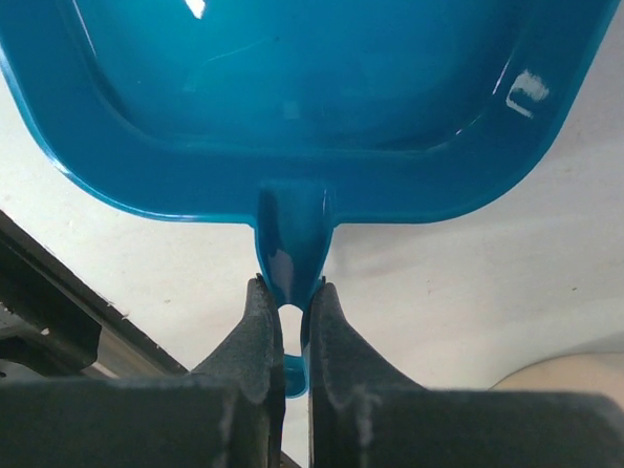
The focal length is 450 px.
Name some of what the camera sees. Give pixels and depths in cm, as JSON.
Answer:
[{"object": "blue dustpan", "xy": [296, 80], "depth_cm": 11.6}]

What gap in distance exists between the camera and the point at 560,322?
23.4 cm

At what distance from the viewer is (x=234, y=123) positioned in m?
0.122

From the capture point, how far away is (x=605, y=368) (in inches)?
10.14

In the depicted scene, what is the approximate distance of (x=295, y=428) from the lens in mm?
75

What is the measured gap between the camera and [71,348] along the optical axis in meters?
0.195

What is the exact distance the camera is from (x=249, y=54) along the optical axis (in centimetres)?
11.0

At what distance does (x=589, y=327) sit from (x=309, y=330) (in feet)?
0.676

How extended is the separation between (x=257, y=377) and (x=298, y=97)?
7.4 centimetres

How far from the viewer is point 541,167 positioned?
0.151 metres

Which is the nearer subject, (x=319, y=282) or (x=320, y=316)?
(x=320, y=316)

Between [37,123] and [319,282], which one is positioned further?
[319,282]

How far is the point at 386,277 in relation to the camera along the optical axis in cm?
18.6

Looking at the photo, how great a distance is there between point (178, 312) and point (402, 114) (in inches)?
4.74

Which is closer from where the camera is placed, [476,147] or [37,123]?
[37,123]

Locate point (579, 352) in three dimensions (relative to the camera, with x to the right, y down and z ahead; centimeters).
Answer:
(15.5, 6.9, 26.3)

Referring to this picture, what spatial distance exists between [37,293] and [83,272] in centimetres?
3.3

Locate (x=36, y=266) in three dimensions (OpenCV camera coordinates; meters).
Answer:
(-0.106, 0.012, 0.170)
